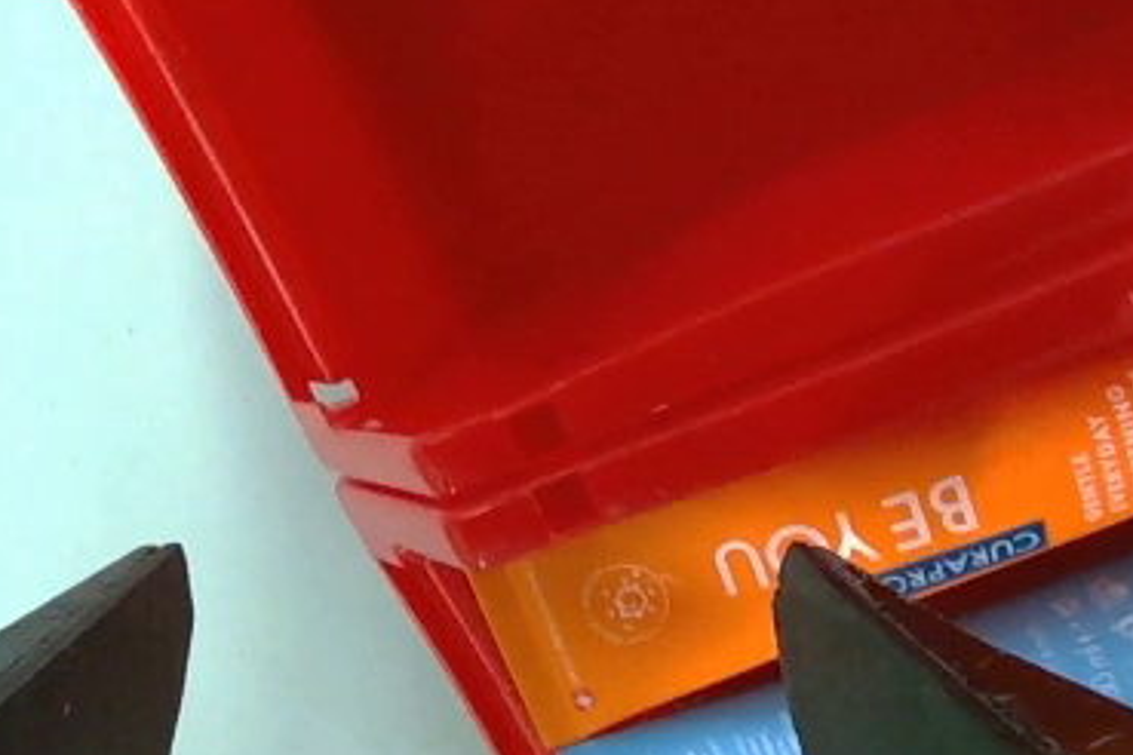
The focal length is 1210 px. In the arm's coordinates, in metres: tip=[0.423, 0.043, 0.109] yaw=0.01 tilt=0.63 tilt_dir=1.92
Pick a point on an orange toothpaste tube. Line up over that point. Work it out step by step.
Orange toothpaste tube: pixel (968, 535)
Where the gripper would land: (505, 530)
Error right in the picture ≈ 0.064 m
Error up in the picture ≈ -0.011 m
Picture right, in the arm's axes = (cos(yaw), sin(yaw)) = (cos(0.01), sin(0.01)) = (1.000, 0.010)
Picture up, in the arm's axes = (-sin(yaw), cos(yaw)) = (-0.010, 1.000)
Move = error right × picture right + error up × picture up = 0.064 × (1.000, 0.010) + (-0.011) × (-0.010, 1.000) = (0.064, -0.010) m
Goal = tip + move = (0.423, 0.043) + (0.064, -0.010) = (0.487, 0.033) m
Distance to move = √(0.064² + (-0.010)²) = 0.065 m
Lined up already (within 0.02 m)? 0.065 ≥ 0.02, so no
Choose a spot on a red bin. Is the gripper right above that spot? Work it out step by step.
Red bin: pixel (265, 243)
Where the gripper would land: (505, 530)
Error right in the picture ≈ -0.048 m
Error up in the picture ≈ 0.032 m
Picture right, in the arm's axes = (cos(yaw), sin(yaw)) = (cos(0.01), sin(0.01)) = (1.000, 0.010)
Picture up, in the arm's axes = (-sin(yaw), cos(yaw)) = (-0.010, 1.000)
Move = error right × picture right + error up × picture up = -0.048 × (1.000, 0.010) + 0.032 × (-0.010, 1.000) = (-0.048, 0.032) m
Goal = tip + move = (0.423, 0.043) + (-0.048, 0.032) = (0.375, 0.075) m
Distance to move = √((-0.048)² + 0.032²) = 0.058 m
Lined up (within 0.02 m)? 0.058 ≥ 0.02, so no
